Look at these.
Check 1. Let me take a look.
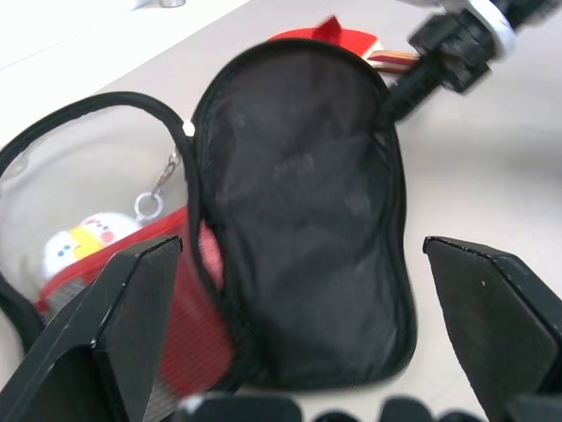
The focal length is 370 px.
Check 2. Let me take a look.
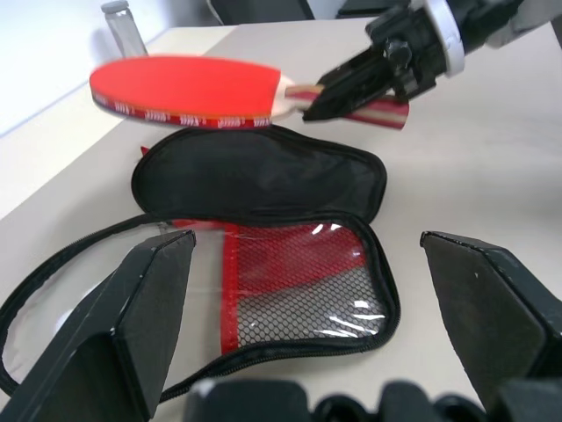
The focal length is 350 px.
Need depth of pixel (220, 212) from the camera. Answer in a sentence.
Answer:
The depth of pixel (220, 212) is 32.1 cm.
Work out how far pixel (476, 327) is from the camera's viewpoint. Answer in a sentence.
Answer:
The photo places pixel (476, 327) at a depth of 7.7 cm.
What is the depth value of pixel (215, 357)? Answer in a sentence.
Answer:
Seen from the camera, pixel (215, 357) lies at a depth of 22.5 cm.
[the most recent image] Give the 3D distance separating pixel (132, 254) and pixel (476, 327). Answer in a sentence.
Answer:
The distance separating pixel (132, 254) and pixel (476, 327) is roughly 7.8 cm.
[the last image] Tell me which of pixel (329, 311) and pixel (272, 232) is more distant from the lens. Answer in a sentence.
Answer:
Of pixel (329, 311) and pixel (272, 232), the one with the larger depth is pixel (272, 232).
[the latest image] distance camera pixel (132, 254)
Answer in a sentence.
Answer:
Along the camera's viewing axis, pixel (132, 254) is 7.6 cm out.
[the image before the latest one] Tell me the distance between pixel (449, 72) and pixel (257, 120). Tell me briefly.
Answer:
Straight-line distance, pixel (449, 72) to pixel (257, 120): 15.1 cm.
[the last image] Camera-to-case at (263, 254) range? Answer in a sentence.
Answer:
The camera is separated from the case at (263, 254) by 27.5 cm.
